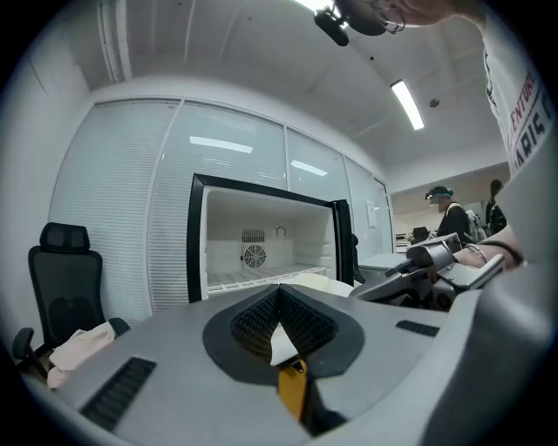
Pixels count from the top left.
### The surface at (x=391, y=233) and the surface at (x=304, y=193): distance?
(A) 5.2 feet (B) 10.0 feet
B

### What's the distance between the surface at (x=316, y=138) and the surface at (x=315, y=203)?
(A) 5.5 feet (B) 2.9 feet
A

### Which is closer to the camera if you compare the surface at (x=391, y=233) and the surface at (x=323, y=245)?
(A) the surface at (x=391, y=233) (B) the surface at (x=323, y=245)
B

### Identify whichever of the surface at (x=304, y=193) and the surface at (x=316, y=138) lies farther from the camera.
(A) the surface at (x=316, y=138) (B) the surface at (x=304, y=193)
A

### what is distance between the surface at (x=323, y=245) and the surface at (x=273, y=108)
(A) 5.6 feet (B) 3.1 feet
A

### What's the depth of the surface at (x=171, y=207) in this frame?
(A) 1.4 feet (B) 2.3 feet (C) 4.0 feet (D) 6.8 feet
B

